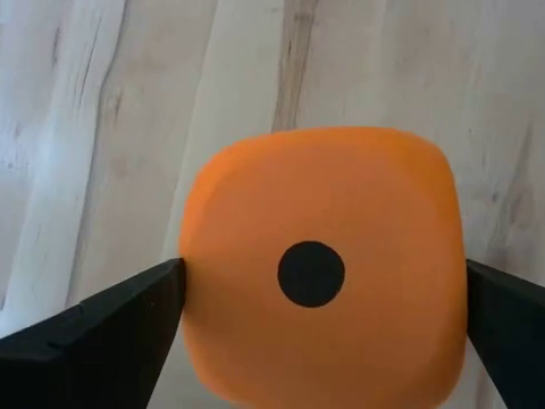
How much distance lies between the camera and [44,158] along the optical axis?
0.693ft

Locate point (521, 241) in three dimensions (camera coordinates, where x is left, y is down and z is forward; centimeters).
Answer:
(-11.0, 1.6, 15.7)

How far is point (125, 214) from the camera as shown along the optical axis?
198 millimetres

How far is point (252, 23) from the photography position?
0.191m

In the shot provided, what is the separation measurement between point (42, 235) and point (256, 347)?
0.539 feet

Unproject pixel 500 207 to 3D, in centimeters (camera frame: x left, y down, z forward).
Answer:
(-10.2, 0.1, 16.0)

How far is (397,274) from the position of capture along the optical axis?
0.098 m

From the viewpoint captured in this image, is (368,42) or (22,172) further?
(22,172)

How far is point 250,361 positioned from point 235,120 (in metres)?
0.123

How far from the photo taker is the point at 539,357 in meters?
0.072

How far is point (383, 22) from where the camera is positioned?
17.7 cm

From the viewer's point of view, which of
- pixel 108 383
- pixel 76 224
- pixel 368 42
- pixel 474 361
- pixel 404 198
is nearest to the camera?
pixel 108 383

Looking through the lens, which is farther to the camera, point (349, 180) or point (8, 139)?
point (8, 139)

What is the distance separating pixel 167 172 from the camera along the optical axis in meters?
0.195

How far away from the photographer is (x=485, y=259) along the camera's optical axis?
0.159m

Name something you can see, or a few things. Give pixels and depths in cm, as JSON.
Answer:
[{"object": "orange-red die", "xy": [317, 261], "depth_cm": 10.1}]

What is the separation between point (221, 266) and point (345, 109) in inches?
4.28

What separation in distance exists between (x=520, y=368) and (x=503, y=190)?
105 mm
